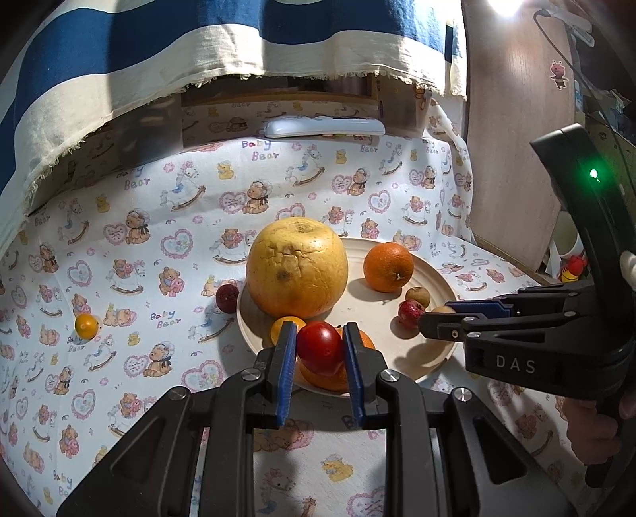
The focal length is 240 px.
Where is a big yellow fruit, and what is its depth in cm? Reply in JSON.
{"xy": [297, 271], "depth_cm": 17.2}
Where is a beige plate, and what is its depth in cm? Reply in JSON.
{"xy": [412, 354], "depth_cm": 17.5}
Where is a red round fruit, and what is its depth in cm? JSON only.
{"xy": [318, 341], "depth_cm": 11.1}
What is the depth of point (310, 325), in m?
0.119
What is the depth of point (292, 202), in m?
0.271
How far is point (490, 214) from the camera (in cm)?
34.2
